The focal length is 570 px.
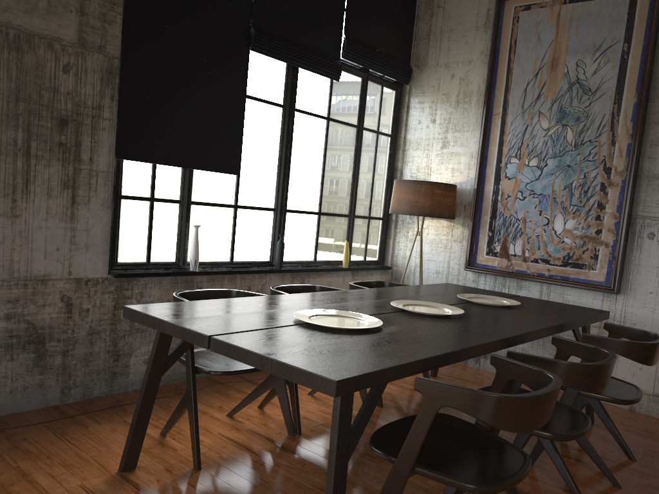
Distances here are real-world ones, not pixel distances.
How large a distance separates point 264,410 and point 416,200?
2888mm

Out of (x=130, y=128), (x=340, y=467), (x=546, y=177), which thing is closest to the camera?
(x=340, y=467)

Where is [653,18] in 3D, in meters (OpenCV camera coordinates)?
(2.98, -2.27, 5.25)

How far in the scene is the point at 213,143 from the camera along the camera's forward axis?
505 cm

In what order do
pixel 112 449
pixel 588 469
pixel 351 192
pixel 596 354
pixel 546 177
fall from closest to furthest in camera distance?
pixel 596 354 < pixel 112 449 < pixel 588 469 < pixel 546 177 < pixel 351 192

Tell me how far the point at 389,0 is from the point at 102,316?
188 inches

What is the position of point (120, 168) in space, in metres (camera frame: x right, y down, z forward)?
(-1.64, -0.76, 4.48)

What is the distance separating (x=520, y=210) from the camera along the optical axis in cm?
617

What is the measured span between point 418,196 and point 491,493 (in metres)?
4.20

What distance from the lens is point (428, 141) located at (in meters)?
6.98

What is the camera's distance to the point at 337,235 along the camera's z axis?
261 inches

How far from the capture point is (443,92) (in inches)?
269

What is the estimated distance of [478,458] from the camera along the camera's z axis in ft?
8.64

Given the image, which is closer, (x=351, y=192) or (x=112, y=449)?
(x=112, y=449)

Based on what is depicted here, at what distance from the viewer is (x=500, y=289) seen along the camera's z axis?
6.39 m

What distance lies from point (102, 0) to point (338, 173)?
305 centimetres

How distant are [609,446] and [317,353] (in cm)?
316

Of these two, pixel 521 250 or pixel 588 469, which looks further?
pixel 521 250

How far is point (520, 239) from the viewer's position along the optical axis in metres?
6.17

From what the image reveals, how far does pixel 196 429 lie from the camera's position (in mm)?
3522

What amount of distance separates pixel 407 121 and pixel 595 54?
227 cm

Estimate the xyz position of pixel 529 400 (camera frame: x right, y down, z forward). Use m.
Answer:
(0.80, 0.54, 2.29)

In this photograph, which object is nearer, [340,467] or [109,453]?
[340,467]
